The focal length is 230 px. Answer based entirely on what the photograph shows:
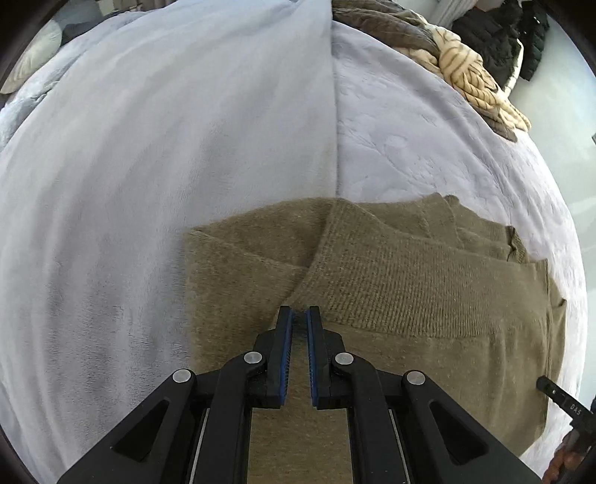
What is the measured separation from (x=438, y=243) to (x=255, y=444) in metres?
0.19

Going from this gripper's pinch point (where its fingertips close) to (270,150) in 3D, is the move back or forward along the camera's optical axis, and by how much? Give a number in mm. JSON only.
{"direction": "forward", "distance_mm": 42}

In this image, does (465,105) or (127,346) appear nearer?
(127,346)

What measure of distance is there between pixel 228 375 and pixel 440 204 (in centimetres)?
20.3

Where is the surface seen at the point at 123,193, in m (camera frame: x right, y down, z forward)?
(-0.141, -0.047, 0.138)

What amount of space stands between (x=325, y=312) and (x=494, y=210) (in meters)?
0.24

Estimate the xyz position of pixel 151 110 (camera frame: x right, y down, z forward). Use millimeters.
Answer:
(-156, -149, 167)

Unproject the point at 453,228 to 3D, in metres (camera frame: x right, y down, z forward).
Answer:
(0.133, -0.020, 0.168)

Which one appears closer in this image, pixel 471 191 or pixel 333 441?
pixel 333 441

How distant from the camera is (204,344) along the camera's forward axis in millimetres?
114

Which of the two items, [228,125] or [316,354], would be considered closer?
[316,354]

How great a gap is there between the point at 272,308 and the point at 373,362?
7.0 cm

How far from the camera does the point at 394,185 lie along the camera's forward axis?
185mm

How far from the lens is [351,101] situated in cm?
21.8

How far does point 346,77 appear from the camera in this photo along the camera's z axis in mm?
243

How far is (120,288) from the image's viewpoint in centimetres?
11.9

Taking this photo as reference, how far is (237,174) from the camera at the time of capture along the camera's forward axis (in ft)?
0.52

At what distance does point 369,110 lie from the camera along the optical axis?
21.8 cm

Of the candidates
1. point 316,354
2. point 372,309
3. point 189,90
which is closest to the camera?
point 316,354

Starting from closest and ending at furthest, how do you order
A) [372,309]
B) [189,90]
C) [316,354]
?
[316,354] → [372,309] → [189,90]

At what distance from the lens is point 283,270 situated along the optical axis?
0.14 m

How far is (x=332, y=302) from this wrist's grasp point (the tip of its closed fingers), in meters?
0.02

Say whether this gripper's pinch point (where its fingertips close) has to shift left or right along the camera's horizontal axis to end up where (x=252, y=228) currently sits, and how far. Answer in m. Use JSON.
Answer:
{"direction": "left", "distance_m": 0.030}

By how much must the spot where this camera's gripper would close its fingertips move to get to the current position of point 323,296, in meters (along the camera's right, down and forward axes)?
(0.014, -0.009, 0.002)

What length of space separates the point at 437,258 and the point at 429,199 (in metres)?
0.06

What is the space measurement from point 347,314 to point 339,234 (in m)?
0.05

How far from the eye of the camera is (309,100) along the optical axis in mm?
205
